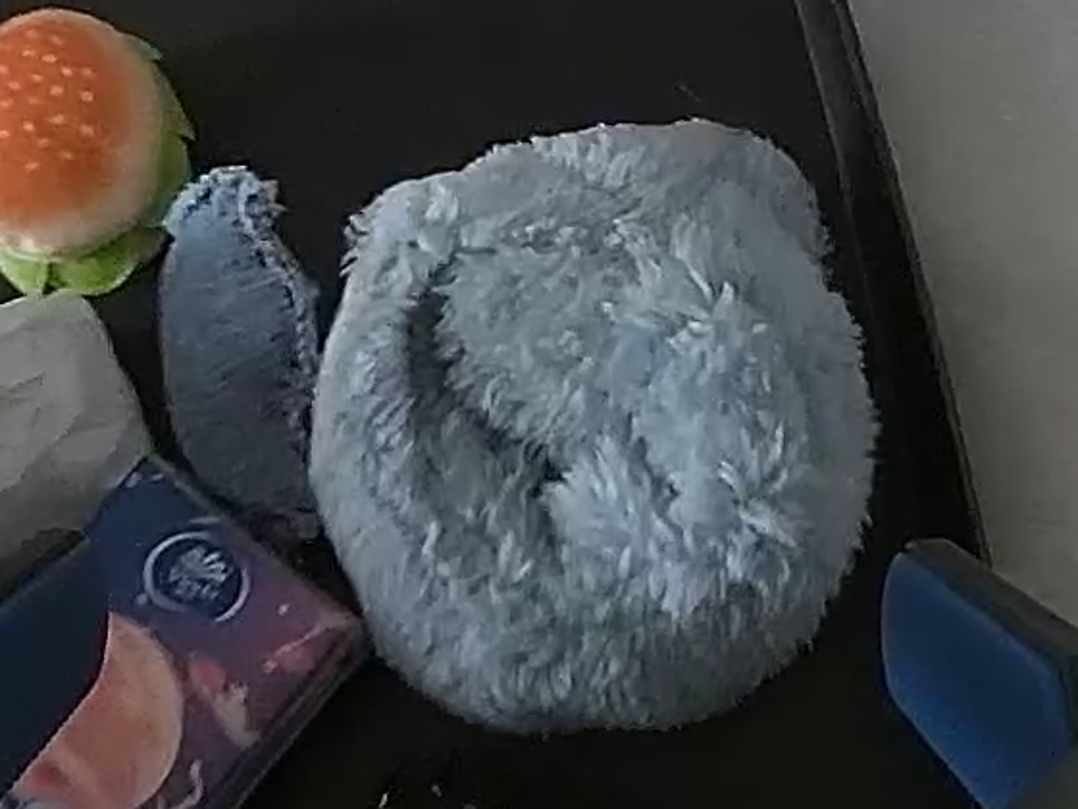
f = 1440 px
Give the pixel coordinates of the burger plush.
60,170

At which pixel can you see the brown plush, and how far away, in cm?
I can't see the brown plush here.

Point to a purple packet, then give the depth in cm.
166,729, 22 cm

